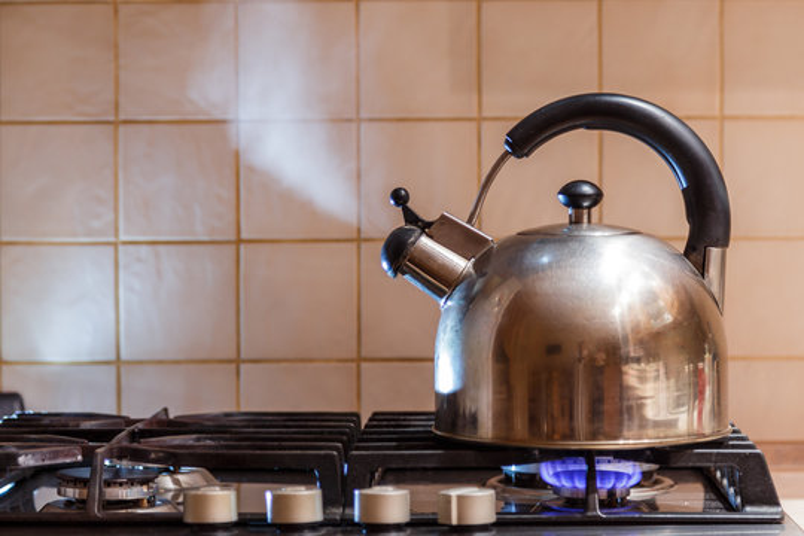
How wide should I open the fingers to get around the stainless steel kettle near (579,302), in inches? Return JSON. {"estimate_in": 10}
